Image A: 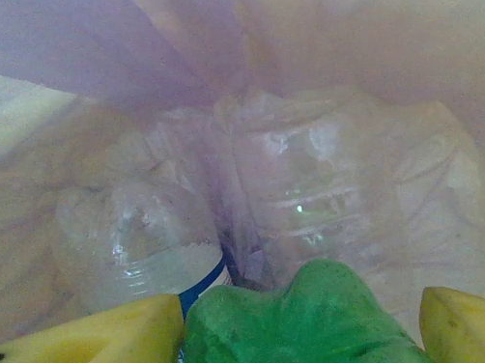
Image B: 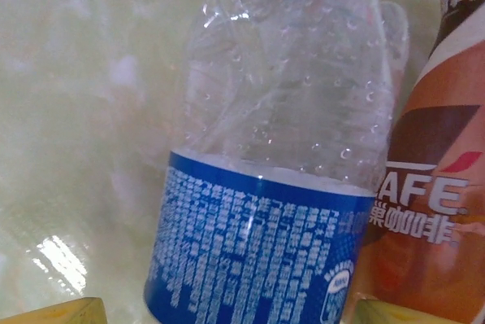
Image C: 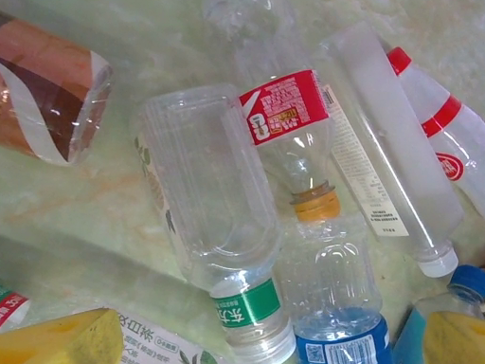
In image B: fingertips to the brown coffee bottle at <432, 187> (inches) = 2.5
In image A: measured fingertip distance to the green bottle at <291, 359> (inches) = 0.7
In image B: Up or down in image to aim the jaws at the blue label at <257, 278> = up
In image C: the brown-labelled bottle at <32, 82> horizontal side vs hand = left
